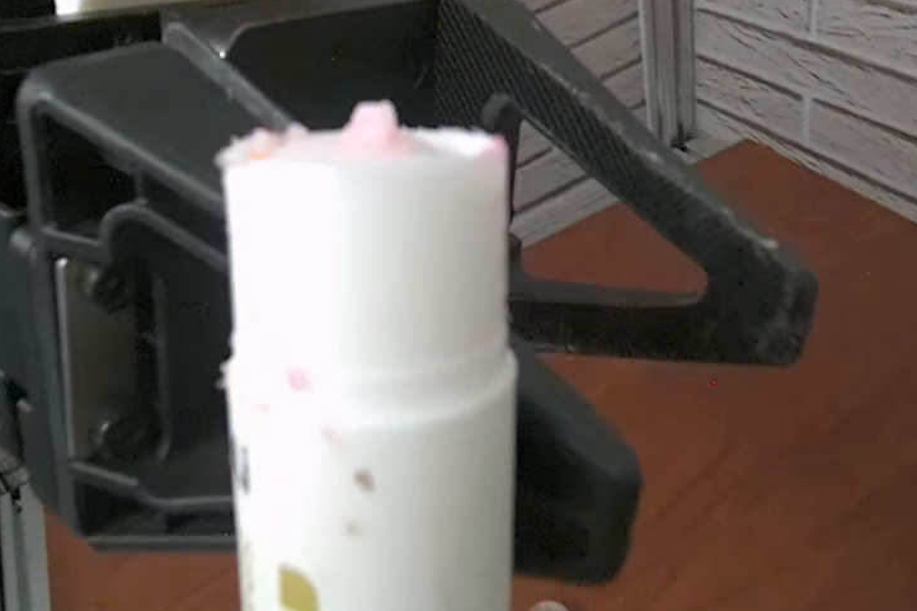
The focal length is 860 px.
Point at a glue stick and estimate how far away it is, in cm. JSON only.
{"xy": [370, 380], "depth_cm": 6.3}
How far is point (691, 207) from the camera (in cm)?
13.0
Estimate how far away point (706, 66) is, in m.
0.857
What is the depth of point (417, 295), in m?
0.063
